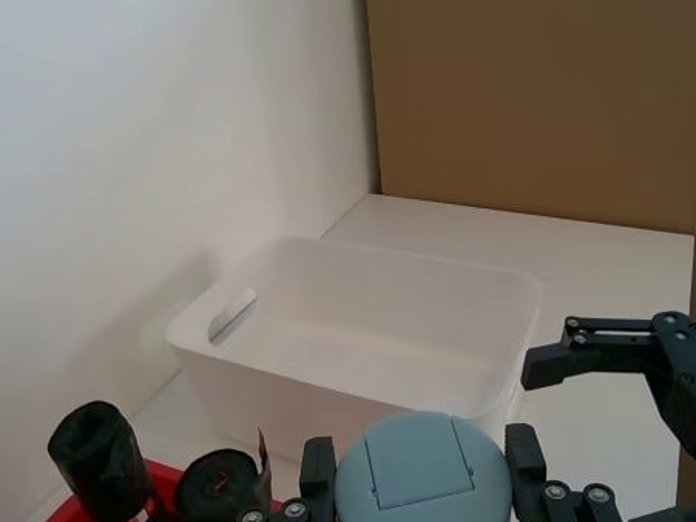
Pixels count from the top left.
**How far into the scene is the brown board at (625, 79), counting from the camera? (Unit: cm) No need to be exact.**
It's about 73cm away.

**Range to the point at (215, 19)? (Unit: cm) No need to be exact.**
I'd estimate 63cm.

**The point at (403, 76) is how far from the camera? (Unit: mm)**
It's 863mm away.

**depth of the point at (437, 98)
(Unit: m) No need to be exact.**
It's 0.85m away.

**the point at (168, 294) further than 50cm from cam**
Yes.

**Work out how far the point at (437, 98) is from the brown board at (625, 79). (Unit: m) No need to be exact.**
approx 0.25m

